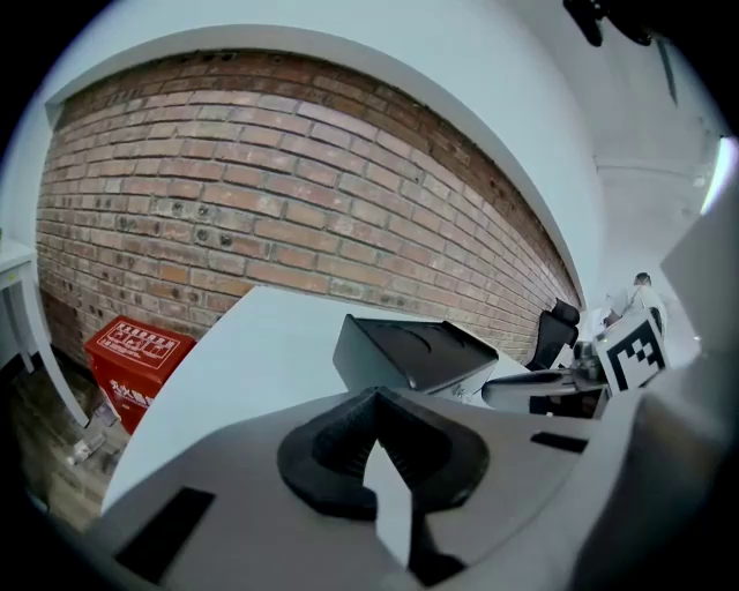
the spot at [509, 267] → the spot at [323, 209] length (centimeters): 89.4
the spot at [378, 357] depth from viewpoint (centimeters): 16.2
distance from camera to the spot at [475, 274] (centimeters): 67.3
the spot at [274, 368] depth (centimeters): 19.7
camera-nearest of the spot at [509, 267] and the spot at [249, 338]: spot at [249, 338]
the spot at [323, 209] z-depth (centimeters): 42.8
